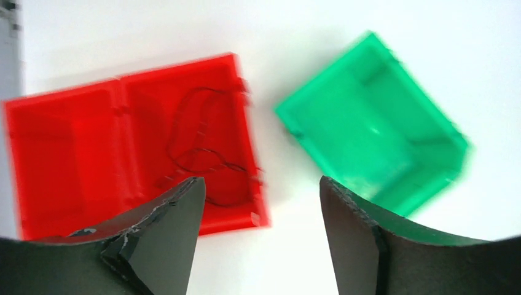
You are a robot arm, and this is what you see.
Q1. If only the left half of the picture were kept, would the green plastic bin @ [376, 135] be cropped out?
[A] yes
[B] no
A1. A

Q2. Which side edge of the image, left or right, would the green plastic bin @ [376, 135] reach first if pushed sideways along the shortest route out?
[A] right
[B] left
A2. A

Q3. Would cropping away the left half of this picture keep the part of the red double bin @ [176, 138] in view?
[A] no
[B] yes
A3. A

